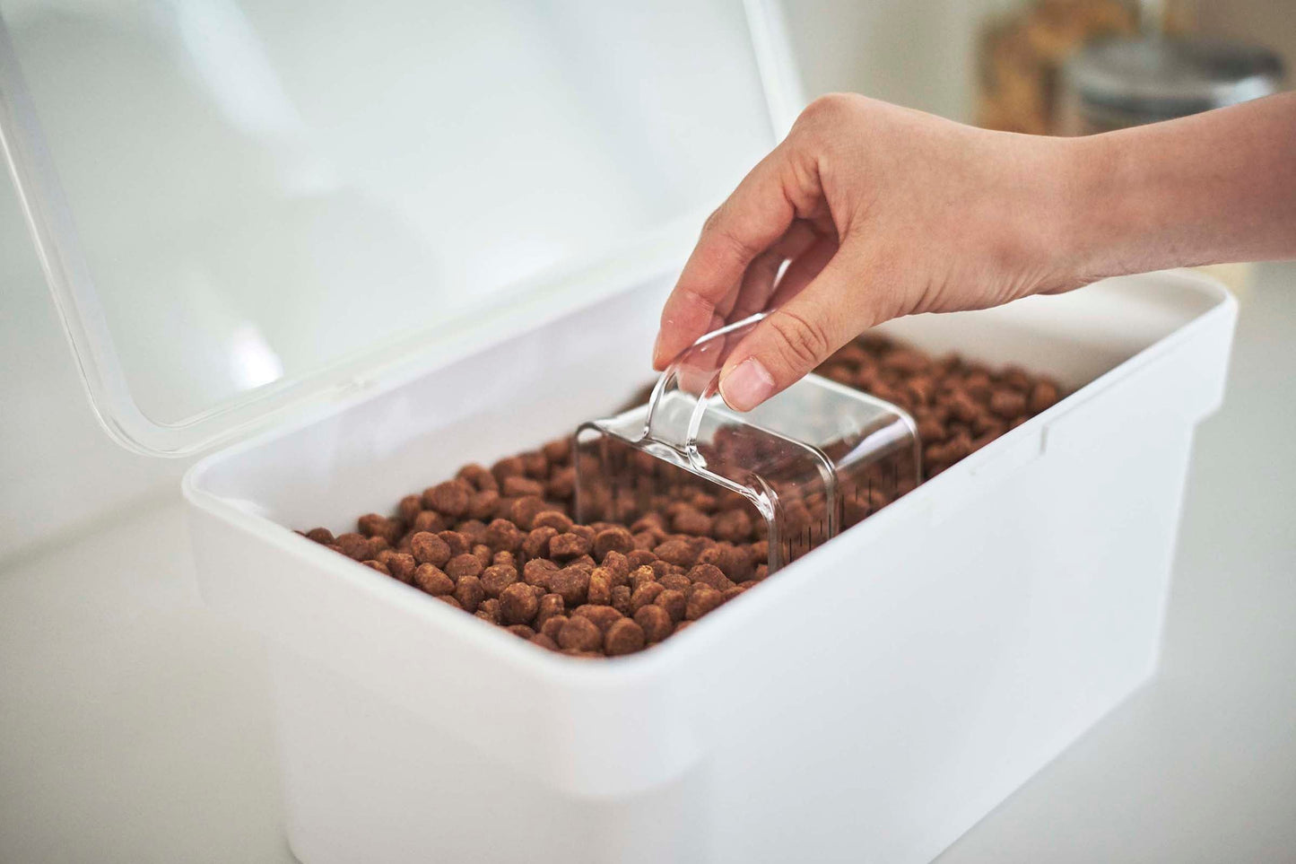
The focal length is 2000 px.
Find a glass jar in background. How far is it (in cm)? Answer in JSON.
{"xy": [1162, 90], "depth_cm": 98.2}
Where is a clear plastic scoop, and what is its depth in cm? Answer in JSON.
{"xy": [749, 453], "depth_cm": 64.5}
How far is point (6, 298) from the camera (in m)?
0.709
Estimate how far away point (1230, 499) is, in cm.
82.5
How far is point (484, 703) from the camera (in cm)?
50.2
